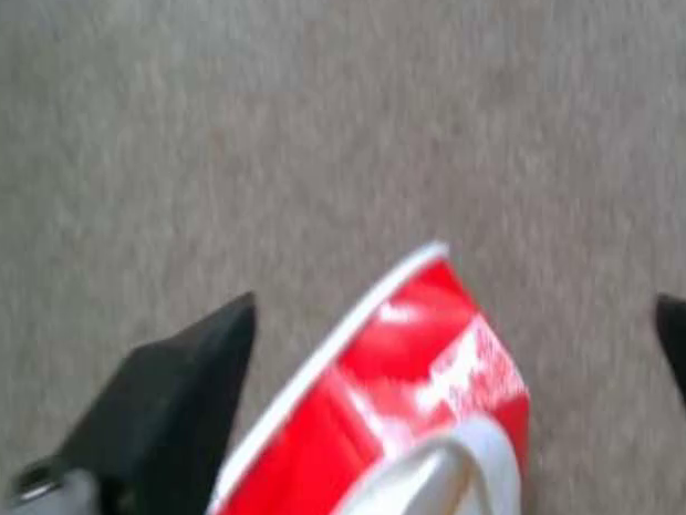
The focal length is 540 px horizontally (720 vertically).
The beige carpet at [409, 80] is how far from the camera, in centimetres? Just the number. 25.0
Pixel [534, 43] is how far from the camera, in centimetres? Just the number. 25.0
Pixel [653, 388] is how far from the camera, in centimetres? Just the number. 19.8
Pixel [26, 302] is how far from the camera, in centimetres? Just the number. 23.7
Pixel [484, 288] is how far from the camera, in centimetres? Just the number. 21.8
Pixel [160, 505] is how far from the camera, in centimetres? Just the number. 7.8
